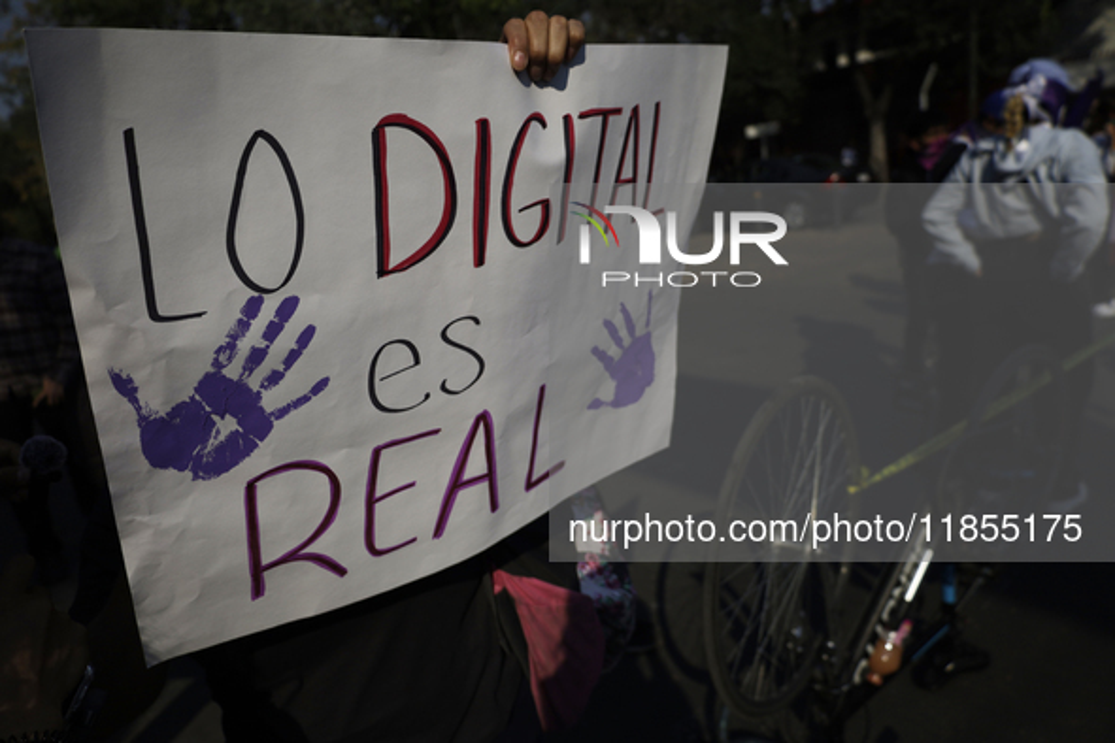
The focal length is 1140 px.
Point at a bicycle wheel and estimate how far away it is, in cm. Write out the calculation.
Location: (783, 570)
Endpoints: (749, 713), (810, 378)
Span in the image = sqrt((810 - 749)^2 + (713 - 378)^2) = 341 px
Physical span: about 59.3 cm
Depth = focal length * physical span / span in the image = 1140 * 59.3 / 341 = 198.2 cm
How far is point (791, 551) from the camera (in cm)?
201.3
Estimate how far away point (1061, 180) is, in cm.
268.8
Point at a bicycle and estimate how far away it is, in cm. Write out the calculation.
Location: (810, 593)
Endpoints: (715, 683), (1051, 355)
Span in the image = sqrt((1051 - 715)^2 + (683 - 355)^2) = 470 px
Physical span: about 85.7 cm
Depth = focal length * physical span / span in the image = 1140 * 85.7 / 470 = 207.9 cm
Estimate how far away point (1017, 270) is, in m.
2.75
